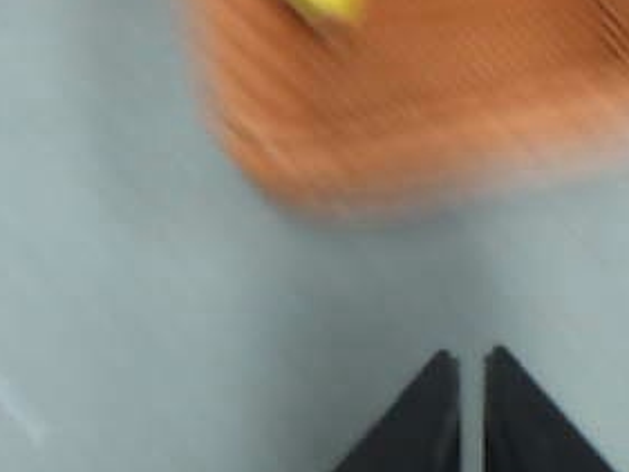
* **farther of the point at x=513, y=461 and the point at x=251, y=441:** The point at x=251, y=441
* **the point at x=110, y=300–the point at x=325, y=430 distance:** 3.7 inches
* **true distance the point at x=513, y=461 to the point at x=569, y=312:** 11.3 inches
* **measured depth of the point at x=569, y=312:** 14.5 inches
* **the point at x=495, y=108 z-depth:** 15.9 inches
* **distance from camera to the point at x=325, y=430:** 14.2 inches
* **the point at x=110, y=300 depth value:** 15.5 inches
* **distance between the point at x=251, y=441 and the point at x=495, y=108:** 6.2 inches
